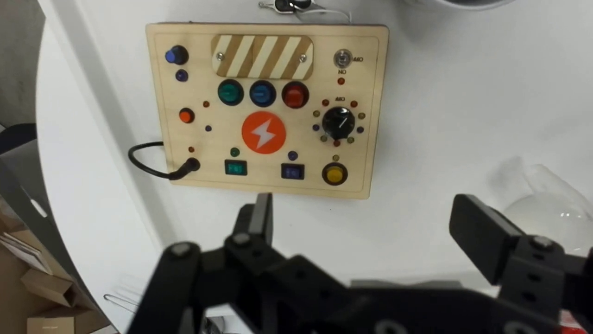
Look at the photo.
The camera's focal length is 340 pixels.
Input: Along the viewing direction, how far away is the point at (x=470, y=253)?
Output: Looking through the camera, the point at (x=470, y=253) is about 14.7 centimeters away.
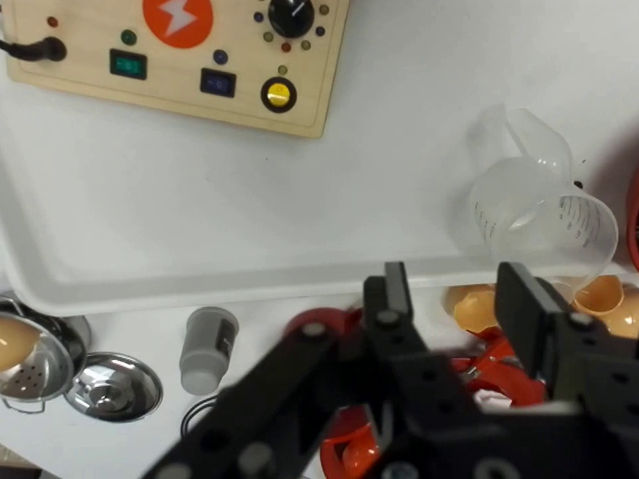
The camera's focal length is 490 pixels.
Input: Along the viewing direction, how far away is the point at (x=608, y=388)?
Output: Looking through the camera, the point at (x=608, y=388) is about 9.1 centimeters away.
